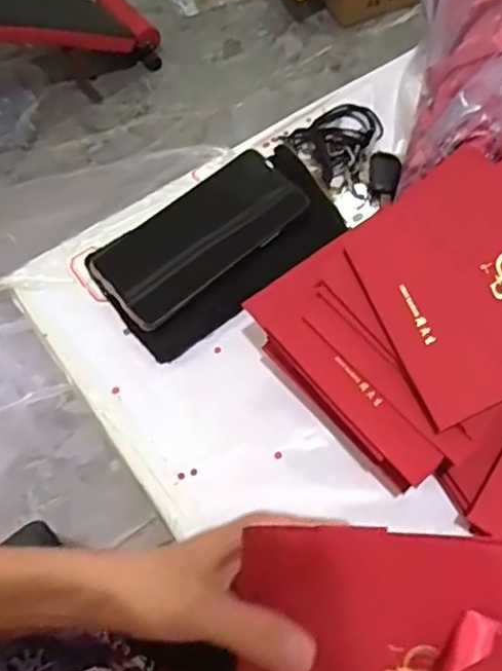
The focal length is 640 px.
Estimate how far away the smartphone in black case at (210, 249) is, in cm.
51.1
